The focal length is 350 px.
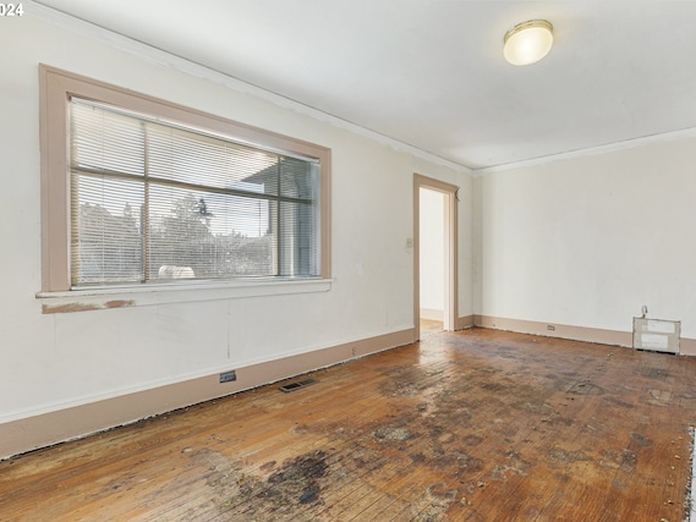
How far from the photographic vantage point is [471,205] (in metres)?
6.37

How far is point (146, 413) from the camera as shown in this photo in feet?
8.97

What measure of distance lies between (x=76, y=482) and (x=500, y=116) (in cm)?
479

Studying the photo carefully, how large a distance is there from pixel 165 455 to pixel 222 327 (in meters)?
1.11

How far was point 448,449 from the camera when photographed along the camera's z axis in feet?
7.34

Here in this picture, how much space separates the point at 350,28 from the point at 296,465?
2911mm

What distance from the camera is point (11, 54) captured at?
2274mm

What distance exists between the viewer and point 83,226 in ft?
8.40

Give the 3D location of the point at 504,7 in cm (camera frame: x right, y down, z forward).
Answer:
(102, -165, 226)

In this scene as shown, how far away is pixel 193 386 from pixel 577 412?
3.13m

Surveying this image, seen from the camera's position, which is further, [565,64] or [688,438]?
[565,64]

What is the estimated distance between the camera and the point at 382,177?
4.66m

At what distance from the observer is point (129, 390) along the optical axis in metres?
2.66

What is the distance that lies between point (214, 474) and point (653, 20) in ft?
13.3

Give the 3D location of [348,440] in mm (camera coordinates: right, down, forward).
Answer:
(4, 1216, 2378)

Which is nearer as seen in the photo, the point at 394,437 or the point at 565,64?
the point at 394,437

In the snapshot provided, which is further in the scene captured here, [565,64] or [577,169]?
[577,169]

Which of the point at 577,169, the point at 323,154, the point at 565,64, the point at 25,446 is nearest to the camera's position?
the point at 25,446

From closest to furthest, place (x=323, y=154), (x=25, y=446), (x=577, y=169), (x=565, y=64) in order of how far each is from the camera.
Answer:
(x=25, y=446)
(x=565, y=64)
(x=323, y=154)
(x=577, y=169)

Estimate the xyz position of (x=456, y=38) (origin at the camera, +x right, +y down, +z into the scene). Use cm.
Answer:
(81, -165, 259)

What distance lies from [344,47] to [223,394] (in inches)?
121

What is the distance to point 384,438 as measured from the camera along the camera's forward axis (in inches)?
94.4

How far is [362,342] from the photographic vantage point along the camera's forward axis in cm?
441
